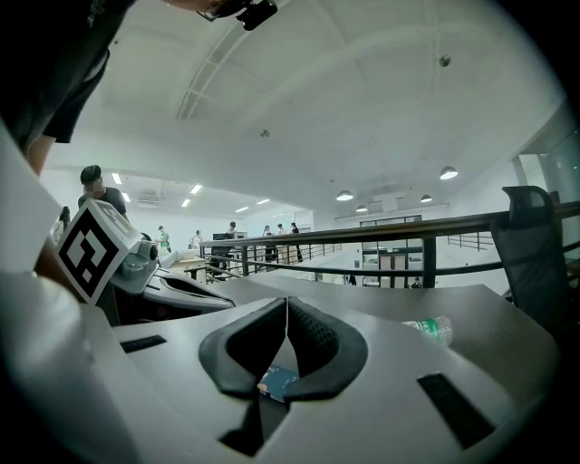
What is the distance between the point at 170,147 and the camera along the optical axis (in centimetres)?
192.0

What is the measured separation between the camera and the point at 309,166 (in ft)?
13.75

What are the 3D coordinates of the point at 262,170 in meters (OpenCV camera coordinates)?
(-0.651, -1.551, 3.528)

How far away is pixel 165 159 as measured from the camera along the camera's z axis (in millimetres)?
1904

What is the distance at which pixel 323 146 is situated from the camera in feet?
11.00

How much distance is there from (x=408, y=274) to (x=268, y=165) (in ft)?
12.49

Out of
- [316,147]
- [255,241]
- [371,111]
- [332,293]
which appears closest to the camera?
[332,293]

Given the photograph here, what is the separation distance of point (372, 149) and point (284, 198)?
307.4 cm

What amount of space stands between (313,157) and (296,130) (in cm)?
108.1

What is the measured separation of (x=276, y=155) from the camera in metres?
3.65

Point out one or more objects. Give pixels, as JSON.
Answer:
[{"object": "bottle", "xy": [428, 329]}, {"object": "wrapper", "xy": [277, 381]}]

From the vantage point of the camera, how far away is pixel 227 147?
8.952ft

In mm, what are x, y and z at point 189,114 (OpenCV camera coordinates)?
(-1905, -2243, 1903)

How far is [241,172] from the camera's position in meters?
3.15

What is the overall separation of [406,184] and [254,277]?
7026 millimetres

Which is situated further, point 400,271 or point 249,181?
point 249,181

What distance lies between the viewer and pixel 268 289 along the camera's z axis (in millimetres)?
640

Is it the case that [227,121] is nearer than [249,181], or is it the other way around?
[227,121]
